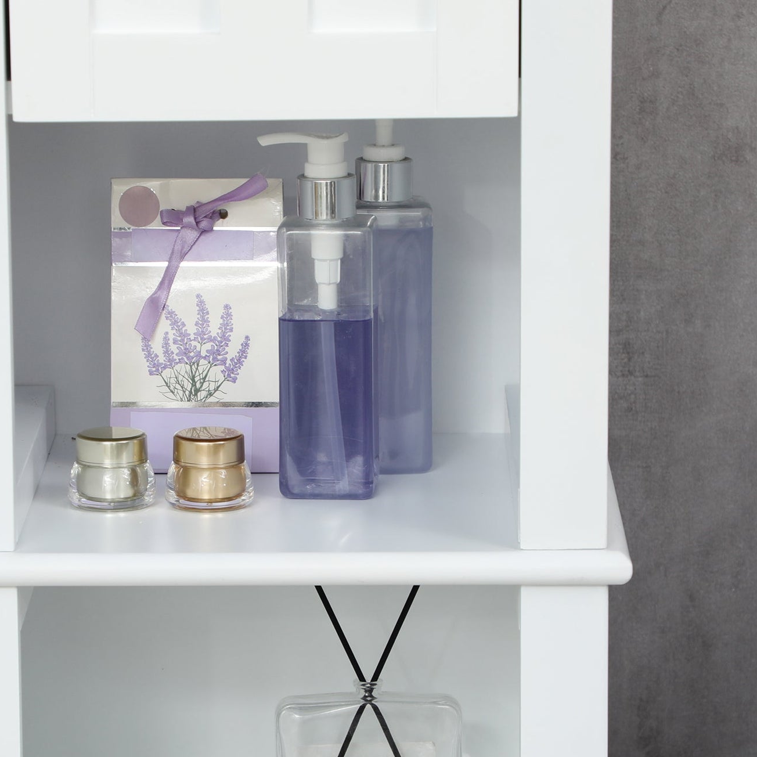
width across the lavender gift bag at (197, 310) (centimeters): 9
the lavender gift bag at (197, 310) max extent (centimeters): 16
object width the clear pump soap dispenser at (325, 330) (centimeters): 5
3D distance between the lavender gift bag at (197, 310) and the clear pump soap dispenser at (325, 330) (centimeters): 9
